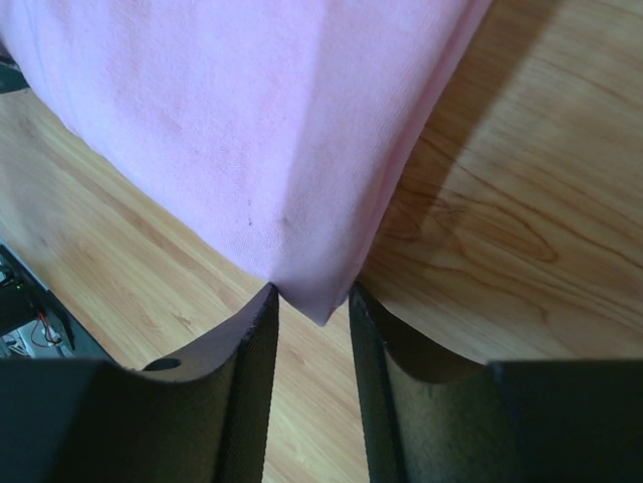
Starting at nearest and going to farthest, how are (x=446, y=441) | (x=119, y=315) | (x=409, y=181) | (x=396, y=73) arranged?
(x=446, y=441), (x=396, y=73), (x=409, y=181), (x=119, y=315)

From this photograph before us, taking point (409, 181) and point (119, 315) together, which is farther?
point (119, 315)

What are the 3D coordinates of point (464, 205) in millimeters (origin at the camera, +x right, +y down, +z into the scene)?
(41, -10, 109)

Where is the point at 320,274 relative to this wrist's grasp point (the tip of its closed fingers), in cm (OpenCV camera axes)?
(0.2, -1.0, -3.0)

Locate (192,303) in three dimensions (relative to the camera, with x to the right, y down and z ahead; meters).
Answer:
(-0.080, 0.041, 0.248)

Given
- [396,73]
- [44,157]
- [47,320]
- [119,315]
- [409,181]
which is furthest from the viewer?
[47,320]

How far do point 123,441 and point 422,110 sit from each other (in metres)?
0.084

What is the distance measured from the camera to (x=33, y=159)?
1.068 ft

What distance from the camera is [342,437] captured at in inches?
8.07

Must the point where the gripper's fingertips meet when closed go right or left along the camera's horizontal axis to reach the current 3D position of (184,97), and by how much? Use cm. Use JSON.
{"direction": "left", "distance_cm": 4.0}

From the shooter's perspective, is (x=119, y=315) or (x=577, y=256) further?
(x=119, y=315)

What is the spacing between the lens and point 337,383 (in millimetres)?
186

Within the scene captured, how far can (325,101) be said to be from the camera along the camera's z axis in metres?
0.092

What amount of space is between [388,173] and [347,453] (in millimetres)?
173

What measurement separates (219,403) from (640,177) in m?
0.095

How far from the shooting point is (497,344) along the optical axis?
0.398 ft

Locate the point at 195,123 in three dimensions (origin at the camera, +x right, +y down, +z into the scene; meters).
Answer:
(-0.038, -0.036, 0.121)

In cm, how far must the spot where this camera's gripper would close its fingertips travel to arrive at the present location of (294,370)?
7.5

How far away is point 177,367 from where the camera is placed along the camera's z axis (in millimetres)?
71

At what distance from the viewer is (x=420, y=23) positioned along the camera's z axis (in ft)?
0.250

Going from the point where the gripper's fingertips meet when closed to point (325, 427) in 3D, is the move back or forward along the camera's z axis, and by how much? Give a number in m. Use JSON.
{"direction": "forward", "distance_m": 0.063}

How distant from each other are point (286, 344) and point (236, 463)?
12.1 centimetres

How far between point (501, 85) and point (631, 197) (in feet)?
0.124

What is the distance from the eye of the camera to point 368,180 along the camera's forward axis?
0.095 m

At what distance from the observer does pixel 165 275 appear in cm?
25.7

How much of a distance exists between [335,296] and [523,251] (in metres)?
0.056

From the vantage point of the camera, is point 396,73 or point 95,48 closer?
point 396,73
